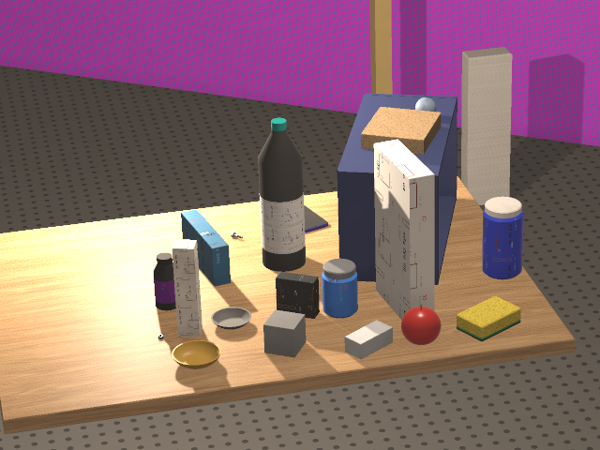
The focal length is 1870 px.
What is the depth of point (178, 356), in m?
3.453
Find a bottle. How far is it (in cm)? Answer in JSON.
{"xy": [281, 201], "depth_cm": 369.1}
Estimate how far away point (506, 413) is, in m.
4.758
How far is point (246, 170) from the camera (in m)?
6.134
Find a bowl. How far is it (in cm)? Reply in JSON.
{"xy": [196, 353], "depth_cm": 347.1}
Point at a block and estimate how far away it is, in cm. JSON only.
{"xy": [284, 333], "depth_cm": 344.0}
